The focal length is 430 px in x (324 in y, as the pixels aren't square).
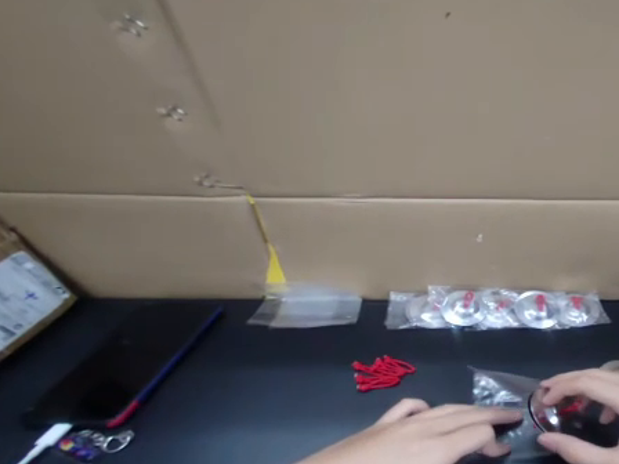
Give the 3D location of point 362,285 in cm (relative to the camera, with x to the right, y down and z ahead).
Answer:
(5.5, 8.1, 51.9)

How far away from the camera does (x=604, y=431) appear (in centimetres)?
26.7

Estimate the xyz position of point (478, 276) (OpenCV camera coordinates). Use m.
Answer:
(0.177, 0.066, 0.465)

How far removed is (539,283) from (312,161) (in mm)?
289

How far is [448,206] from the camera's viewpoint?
1.361 feet

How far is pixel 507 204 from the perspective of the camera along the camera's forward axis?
394 mm

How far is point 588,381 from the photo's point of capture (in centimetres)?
24.7

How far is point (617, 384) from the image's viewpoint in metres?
0.231

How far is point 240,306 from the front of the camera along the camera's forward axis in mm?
559

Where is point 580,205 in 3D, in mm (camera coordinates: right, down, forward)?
(249, -38, 369)

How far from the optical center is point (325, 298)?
1.767ft

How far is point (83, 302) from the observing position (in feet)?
2.081

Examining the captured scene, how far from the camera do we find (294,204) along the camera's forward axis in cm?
46.2
